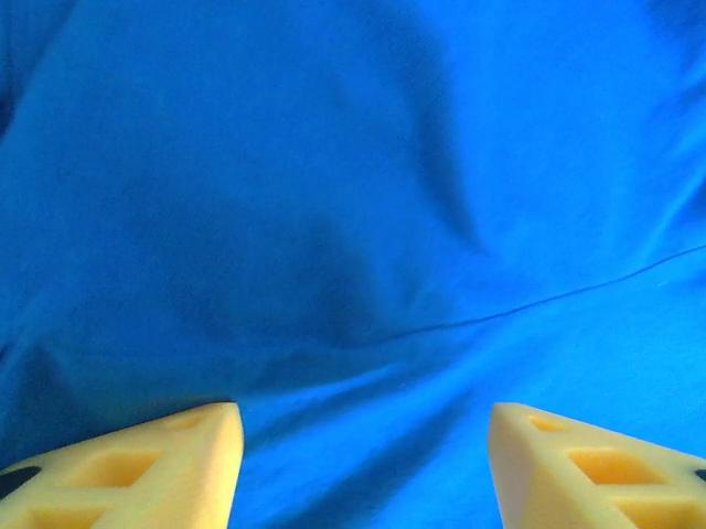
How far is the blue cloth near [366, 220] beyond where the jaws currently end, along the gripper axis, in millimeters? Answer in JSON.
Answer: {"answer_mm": 18}
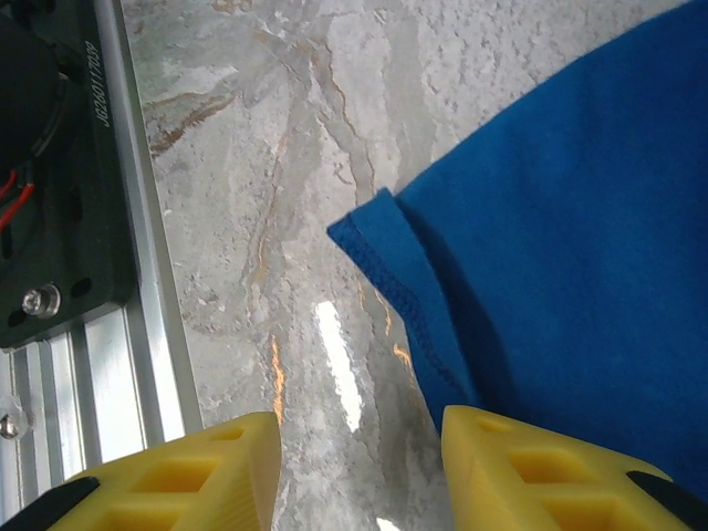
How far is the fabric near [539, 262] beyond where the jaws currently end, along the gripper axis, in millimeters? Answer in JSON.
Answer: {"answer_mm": 34}
